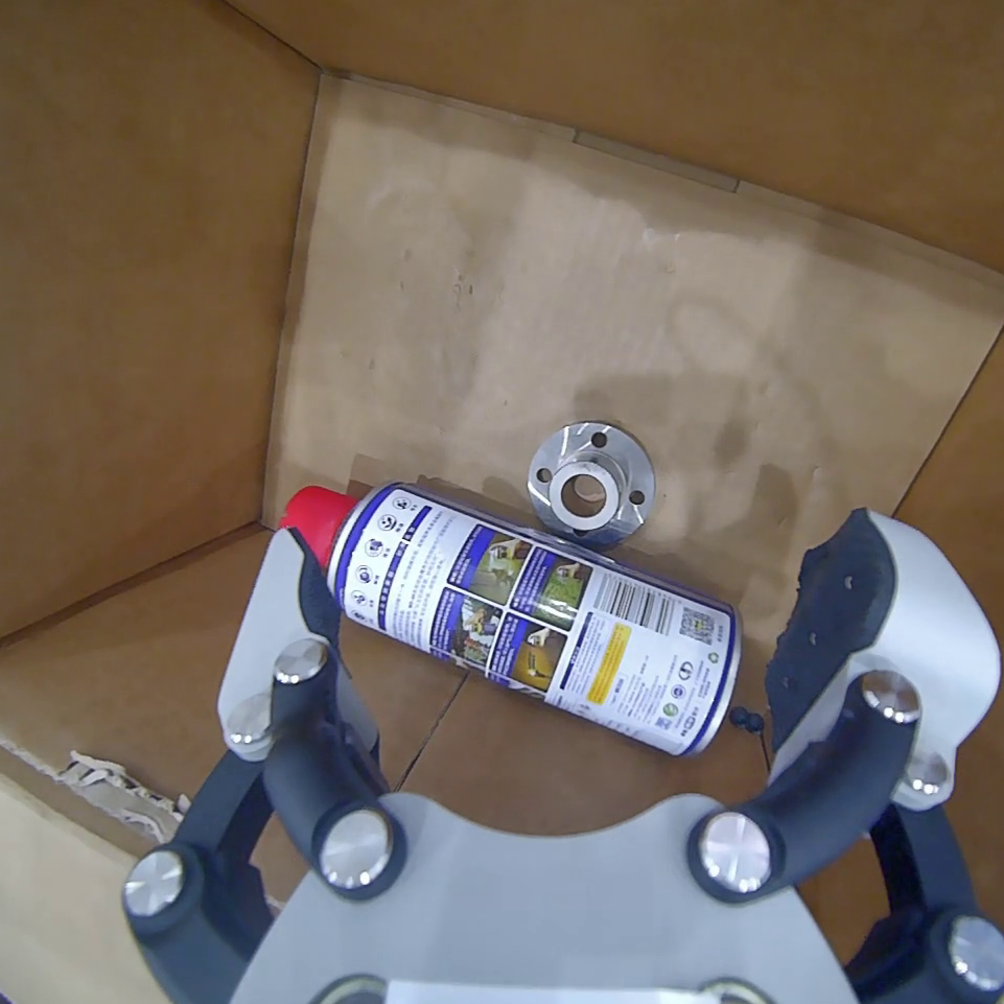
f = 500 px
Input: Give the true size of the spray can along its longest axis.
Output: Roughly 159 millimetres.
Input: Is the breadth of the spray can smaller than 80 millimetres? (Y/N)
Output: Y
